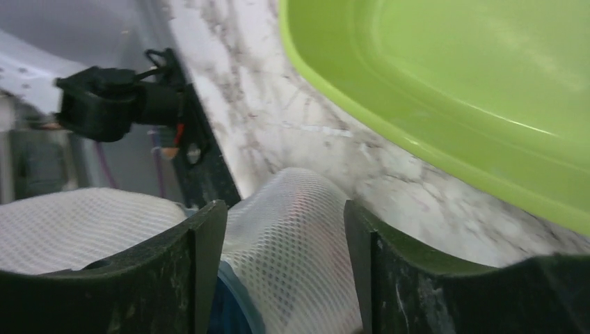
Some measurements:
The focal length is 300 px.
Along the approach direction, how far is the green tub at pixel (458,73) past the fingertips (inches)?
3.8 inches
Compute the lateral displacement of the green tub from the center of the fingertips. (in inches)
4.6 inches to the right
